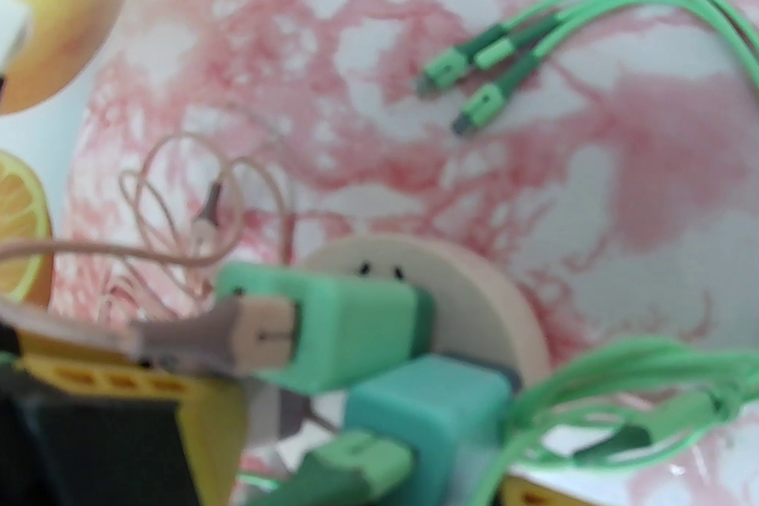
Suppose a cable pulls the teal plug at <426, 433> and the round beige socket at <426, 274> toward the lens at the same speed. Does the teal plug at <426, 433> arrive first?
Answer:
yes
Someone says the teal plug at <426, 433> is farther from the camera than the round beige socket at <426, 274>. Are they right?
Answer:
no
